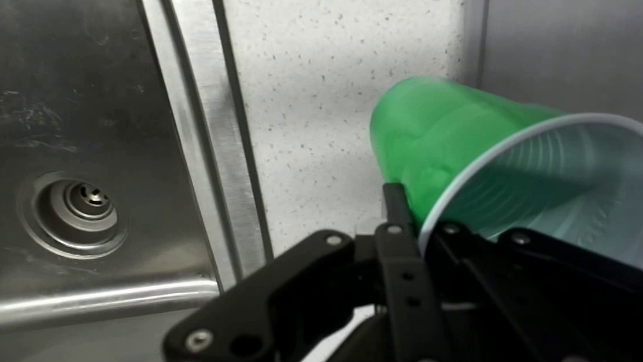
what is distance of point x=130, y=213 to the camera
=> about 48.5 centimetres
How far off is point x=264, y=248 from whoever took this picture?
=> about 36.1 centimetres
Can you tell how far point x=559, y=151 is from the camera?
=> about 17.8 centimetres
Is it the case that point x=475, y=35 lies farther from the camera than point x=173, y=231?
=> no
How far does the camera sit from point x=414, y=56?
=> about 29.1 centimetres
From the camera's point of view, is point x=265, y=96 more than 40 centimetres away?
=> no
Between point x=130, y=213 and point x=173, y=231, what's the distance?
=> about 5.1 centimetres
